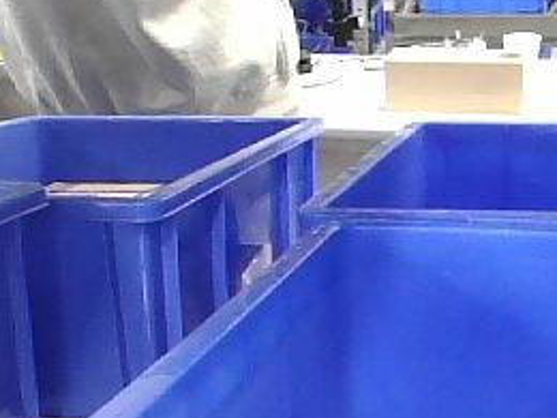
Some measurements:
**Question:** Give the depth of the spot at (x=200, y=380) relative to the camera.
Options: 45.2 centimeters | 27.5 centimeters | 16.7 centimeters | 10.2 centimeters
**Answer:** 45.2 centimeters

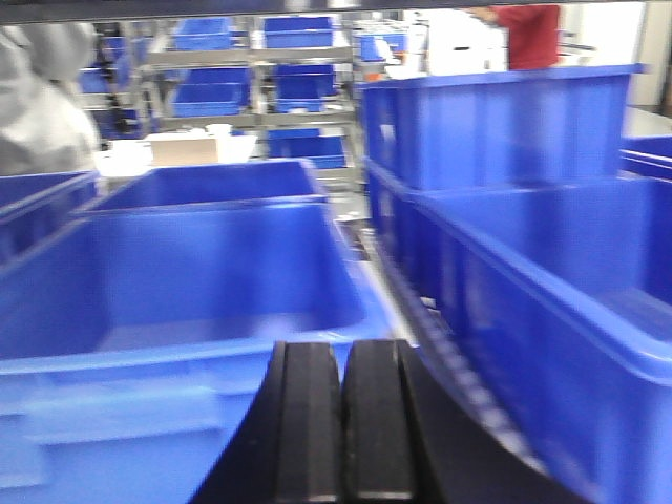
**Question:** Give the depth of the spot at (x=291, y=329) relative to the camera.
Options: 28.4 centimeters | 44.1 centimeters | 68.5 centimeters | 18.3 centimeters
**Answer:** 68.5 centimeters

